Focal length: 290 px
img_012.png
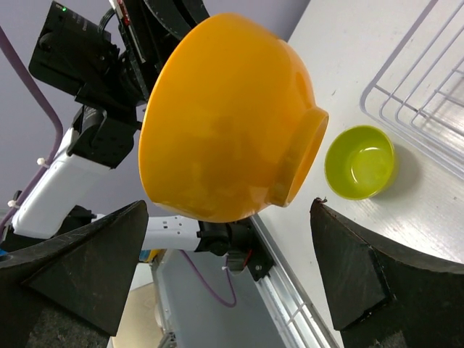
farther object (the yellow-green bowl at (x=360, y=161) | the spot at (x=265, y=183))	yellow-green bowl at (x=360, y=161)
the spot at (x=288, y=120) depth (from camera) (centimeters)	12
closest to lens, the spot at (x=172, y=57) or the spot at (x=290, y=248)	spot at (x=172, y=57)
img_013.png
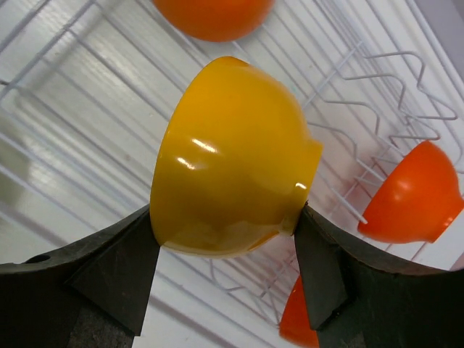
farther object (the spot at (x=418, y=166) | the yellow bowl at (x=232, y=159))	spot at (x=418, y=166)
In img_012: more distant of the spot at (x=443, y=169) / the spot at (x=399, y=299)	spot at (x=443, y=169)
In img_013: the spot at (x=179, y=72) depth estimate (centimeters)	27
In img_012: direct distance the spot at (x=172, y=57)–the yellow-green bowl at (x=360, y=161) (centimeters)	42
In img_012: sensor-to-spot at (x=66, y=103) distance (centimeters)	65
